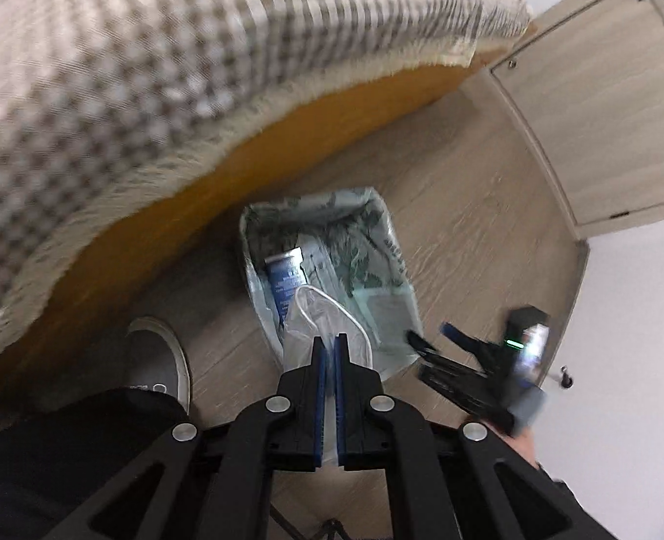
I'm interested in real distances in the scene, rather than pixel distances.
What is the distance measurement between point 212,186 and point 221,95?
13.3cm

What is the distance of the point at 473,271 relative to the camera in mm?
754

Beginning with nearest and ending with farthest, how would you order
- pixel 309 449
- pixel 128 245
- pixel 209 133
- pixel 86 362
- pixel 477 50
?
pixel 309 449 → pixel 209 133 → pixel 128 245 → pixel 477 50 → pixel 86 362

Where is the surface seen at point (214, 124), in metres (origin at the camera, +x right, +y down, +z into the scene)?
(-0.064, -0.079, 0.141)

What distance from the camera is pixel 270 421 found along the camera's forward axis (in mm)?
71

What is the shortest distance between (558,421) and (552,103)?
3.722 ft

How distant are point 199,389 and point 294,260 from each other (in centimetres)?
28.6

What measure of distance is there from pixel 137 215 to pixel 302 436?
7.44 inches

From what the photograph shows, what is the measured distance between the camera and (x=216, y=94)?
0.125 m

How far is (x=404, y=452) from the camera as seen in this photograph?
0.197 feet

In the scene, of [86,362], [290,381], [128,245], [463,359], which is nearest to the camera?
[290,381]

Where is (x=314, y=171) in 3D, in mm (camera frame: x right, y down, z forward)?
(-36, -205, 603)

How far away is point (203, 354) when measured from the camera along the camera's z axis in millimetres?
477

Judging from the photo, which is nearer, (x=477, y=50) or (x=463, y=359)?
(x=477, y=50)

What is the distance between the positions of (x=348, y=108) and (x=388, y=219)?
17.2 cm

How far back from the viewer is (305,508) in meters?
0.498

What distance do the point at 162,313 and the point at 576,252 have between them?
1590 mm

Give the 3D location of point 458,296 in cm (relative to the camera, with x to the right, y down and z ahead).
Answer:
(32.1, 6.7, 72.0)

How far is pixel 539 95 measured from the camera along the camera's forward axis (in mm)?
835

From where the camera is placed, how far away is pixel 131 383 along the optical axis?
1.211ft

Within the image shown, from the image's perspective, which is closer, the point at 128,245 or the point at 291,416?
the point at 291,416

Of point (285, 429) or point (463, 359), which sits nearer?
point (285, 429)

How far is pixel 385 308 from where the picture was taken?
1.553ft
